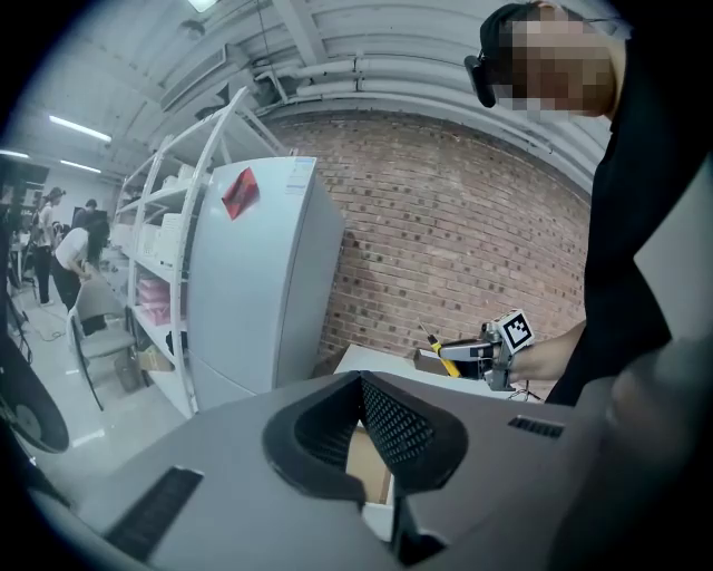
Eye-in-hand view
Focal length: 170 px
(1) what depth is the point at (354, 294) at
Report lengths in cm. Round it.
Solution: 109
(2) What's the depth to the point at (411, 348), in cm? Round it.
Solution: 103
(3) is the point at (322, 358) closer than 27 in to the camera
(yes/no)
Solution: no
